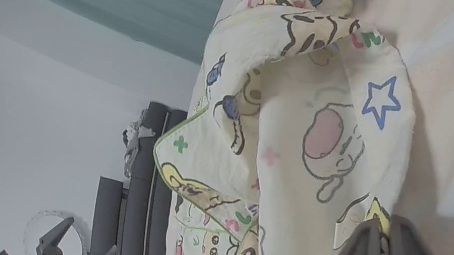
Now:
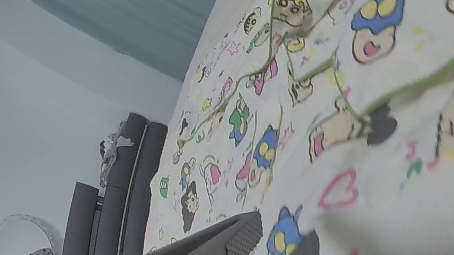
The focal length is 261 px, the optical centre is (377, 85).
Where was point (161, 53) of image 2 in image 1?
[179, 38]
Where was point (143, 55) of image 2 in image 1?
[161, 41]
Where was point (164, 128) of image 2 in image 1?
[185, 114]
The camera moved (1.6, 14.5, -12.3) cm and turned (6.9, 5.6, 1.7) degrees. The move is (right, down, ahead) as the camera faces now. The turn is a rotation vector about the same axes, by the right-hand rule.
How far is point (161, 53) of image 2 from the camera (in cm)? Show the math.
In image 1: (179, 38)
Lens distortion: too large to triangulate
Estimated depth ≈ 175.7 cm
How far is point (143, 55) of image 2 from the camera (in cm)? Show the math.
In image 1: (161, 41)
Lens distortion: too large to triangulate
Estimated depth ≈ 170.2 cm
